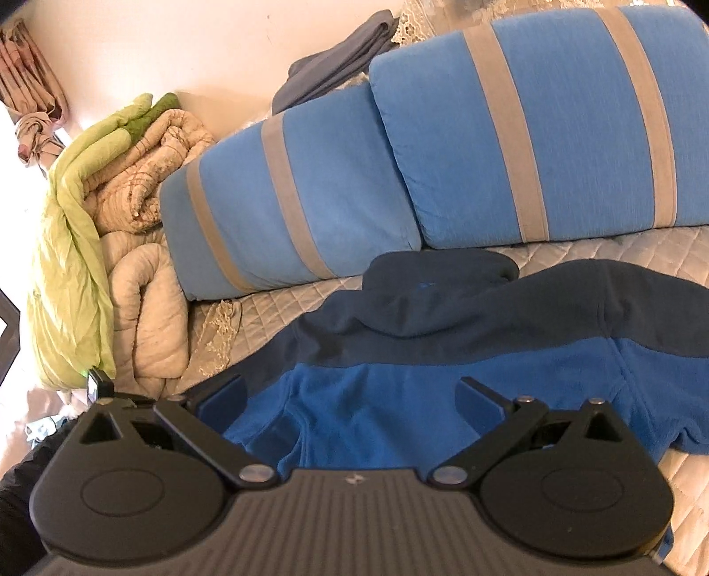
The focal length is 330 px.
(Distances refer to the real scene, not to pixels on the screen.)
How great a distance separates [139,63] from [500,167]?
3.641 feet

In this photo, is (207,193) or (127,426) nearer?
(127,426)

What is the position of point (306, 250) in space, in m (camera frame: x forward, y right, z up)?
(0.574, -0.084, 0.087)

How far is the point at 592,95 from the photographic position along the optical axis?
0.896 feet

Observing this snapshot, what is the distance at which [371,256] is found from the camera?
53.8cm

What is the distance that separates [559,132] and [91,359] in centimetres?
86.1

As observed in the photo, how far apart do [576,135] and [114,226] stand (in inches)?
37.09

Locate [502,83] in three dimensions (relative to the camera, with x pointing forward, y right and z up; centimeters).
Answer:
(32.8, 19.3, 28.1)

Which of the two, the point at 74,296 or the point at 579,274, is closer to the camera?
the point at 579,274

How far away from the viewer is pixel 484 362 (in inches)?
13.93

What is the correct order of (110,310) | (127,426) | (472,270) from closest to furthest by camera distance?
(127,426)
(472,270)
(110,310)

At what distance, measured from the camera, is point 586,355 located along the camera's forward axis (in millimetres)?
287

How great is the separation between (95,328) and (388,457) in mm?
588

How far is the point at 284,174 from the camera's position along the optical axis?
0.52m

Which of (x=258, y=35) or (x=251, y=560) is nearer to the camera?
(x=251, y=560)

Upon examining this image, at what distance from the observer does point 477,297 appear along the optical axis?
1.172 ft

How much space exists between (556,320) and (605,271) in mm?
90

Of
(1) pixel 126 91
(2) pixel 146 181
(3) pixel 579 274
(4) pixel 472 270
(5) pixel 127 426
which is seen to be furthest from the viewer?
(1) pixel 126 91

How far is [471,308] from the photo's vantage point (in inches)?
14.16

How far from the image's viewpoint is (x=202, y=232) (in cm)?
63.1

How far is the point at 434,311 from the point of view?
39.5cm

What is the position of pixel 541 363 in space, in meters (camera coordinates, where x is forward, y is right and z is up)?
(0.315, 0.205, -0.069)

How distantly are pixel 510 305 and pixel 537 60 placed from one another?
320 millimetres
